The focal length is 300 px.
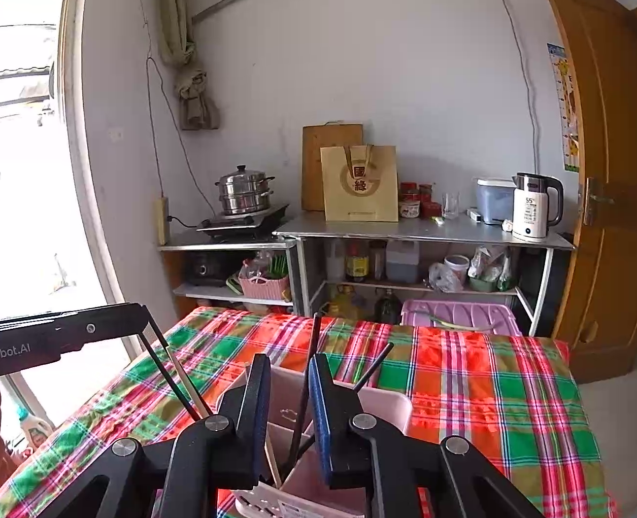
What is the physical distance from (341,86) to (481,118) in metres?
0.70

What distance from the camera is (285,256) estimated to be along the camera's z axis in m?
1.26

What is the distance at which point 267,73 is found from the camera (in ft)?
4.60

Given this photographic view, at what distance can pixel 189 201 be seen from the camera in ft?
5.08

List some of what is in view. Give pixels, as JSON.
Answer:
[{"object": "black chopstick", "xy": [300, 415]}]

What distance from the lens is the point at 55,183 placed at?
3.304ft

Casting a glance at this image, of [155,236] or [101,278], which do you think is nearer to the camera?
[101,278]

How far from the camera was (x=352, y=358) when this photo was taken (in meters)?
0.46

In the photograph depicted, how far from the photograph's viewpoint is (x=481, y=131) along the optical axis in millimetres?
1218

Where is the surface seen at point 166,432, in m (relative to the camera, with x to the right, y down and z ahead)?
(-0.199, 0.230, 0.317)

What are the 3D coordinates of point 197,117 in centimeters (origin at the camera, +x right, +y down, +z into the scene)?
(-65.2, -81.5, 147.4)

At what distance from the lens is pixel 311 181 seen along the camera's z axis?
4.926 ft

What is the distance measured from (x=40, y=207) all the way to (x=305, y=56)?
1529 mm

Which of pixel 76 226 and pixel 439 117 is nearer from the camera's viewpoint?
pixel 76 226

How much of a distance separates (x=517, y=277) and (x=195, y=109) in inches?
74.86

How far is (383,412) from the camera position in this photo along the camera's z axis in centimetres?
21.7

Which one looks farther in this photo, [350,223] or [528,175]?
[350,223]

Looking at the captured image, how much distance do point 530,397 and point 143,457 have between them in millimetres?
470
